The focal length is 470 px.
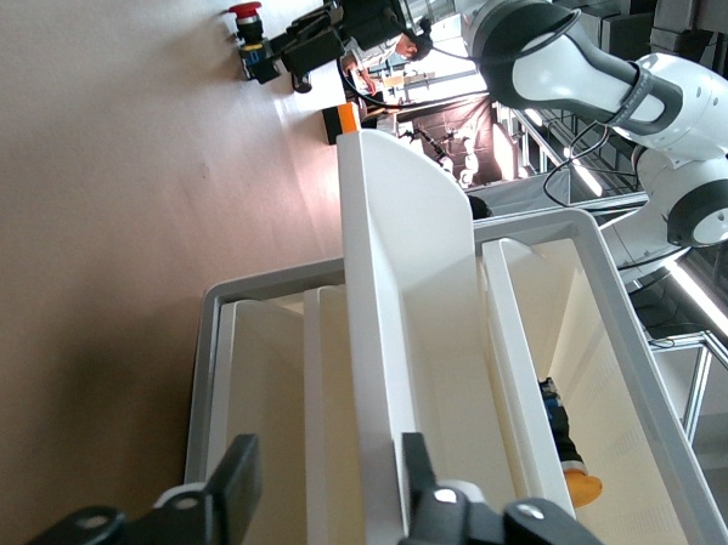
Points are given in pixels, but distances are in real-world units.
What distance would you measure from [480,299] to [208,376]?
19.6cm

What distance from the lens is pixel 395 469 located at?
0.149 metres

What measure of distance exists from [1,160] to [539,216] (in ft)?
1.005

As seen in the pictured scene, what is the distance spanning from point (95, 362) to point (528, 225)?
0.910 feet

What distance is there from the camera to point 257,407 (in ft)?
1.185

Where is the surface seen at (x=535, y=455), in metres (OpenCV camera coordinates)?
(0.090, 0.097, 0.247)

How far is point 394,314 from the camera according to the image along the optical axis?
262 mm

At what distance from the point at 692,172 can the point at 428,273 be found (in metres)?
0.509

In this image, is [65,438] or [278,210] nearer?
[65,438]

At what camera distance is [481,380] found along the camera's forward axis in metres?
0.334

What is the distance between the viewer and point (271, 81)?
0.642 m

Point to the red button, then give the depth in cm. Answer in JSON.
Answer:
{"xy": [246, 10], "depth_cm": 50.9}

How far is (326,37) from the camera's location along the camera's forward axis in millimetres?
532

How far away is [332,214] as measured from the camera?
0.903 m

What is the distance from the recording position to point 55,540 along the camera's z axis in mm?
98

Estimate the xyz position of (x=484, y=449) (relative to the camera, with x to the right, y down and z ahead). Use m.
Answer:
(0.077, 0.113, 0.299)

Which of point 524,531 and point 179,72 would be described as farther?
point 179,72

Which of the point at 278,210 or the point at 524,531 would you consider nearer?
the point at 524,531
